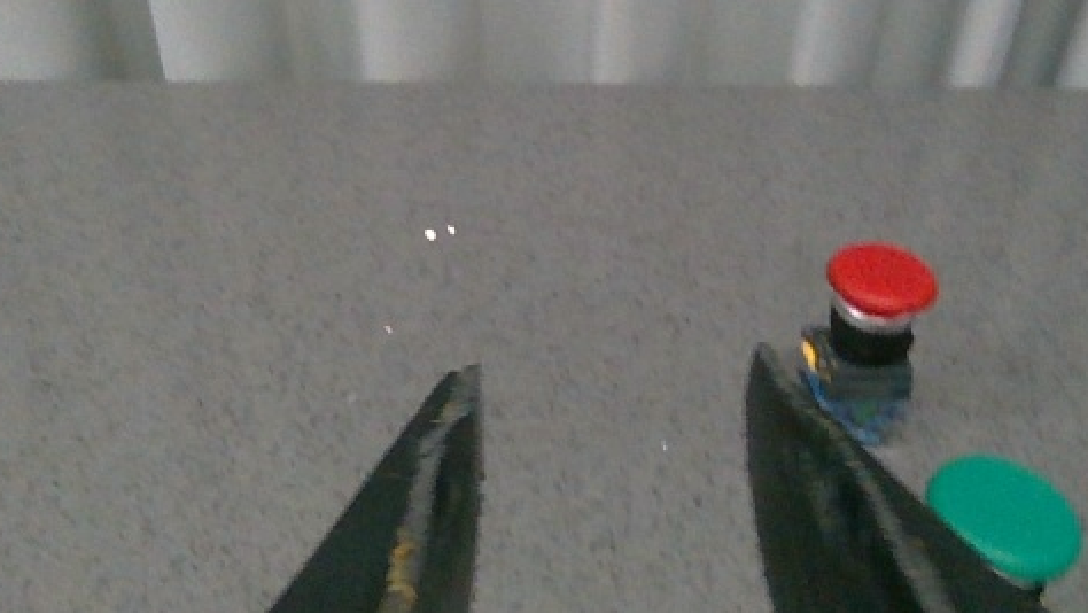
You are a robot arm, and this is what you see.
To drag the green button located at [992, 501] toward the middle of the image, which side of it do you hold, right or left?
[A] left [B] right
A
Is the red button located at [880, 278] most distant from the left or right edge of the photo?
[A] right [B] left
B
If the red button located at [880, 278] swapped spots with whatever lies at the centre of the frame, would the red button located at [880, 278] head left or right?
[A] left [B] right
A
